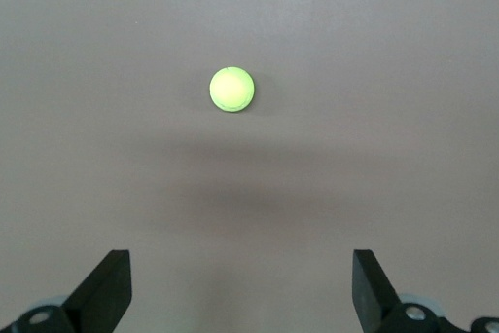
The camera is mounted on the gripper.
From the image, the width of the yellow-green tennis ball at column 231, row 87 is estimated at 2.5 inches.
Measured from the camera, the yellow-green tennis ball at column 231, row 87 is 21.7 inches away.
